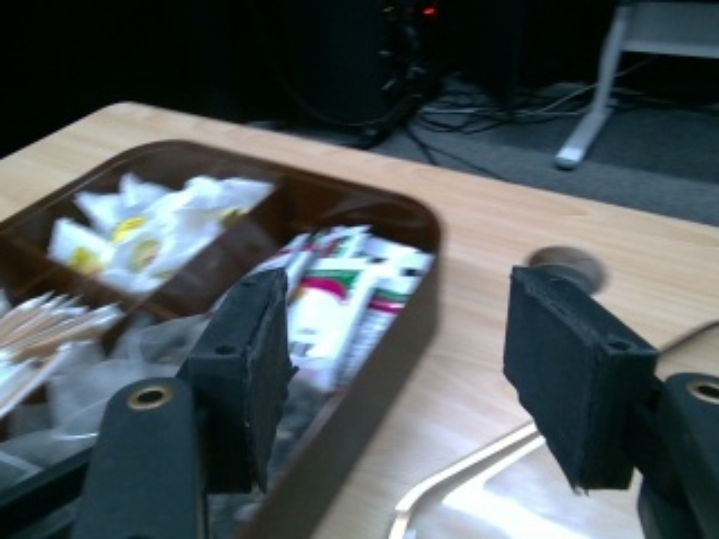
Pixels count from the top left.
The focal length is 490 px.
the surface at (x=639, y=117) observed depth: 175 centimeters
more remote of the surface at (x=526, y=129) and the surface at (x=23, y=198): the surface at (x=526, y=129)
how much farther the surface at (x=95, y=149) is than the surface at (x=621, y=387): 43 centimeters
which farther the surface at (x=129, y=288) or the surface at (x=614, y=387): the surface at (x=129, y=288)
